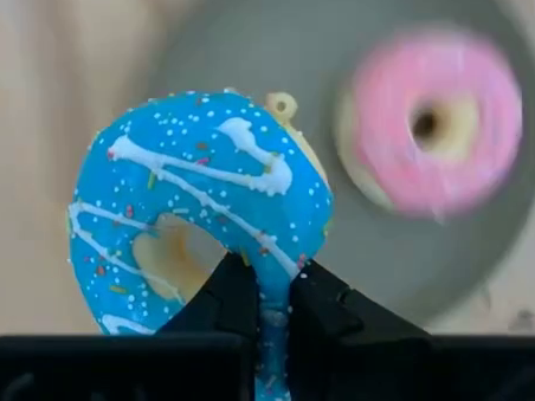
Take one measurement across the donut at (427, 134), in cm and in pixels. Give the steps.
Physical size: about 9.2 cm
Edges: (335, 123), (521, 123)
Apparent size = 521 - 335 = 186 px
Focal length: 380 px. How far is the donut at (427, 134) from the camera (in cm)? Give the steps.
Depth = focal length * physical size / apparent size = 380 * 9.2 / 186 = 18.8 cm
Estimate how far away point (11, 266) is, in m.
0.214
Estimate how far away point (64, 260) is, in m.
0.215
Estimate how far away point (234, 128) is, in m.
0.086
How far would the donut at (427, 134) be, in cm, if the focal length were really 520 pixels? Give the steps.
Depth = focal length * physical size / apparent size = 520 * 9.2 / 186 = 25.7 cm
